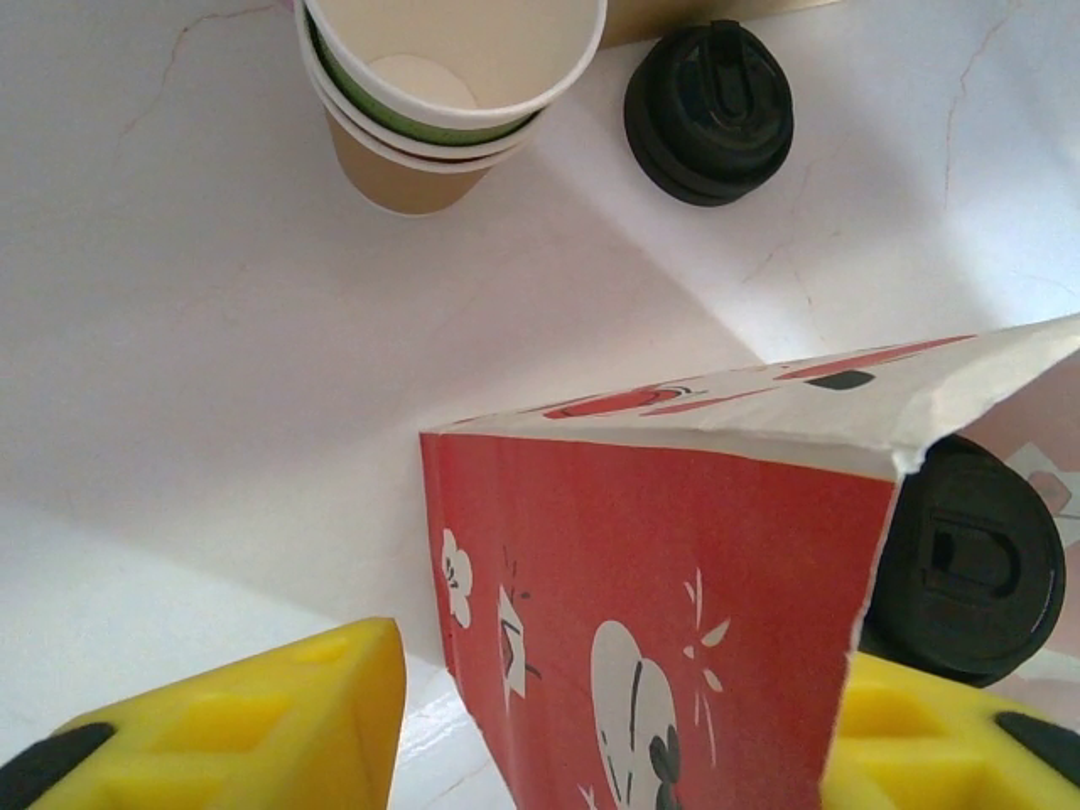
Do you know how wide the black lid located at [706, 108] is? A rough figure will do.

about 9 centimeters

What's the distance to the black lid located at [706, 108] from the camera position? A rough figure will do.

about 32 centimeters

